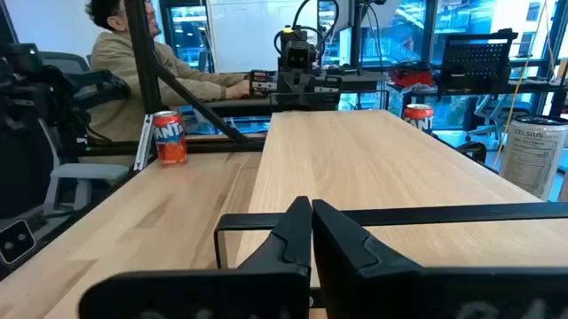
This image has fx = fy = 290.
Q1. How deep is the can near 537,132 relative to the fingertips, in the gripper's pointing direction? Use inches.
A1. 9

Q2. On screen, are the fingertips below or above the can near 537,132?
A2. below

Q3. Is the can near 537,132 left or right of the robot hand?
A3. right

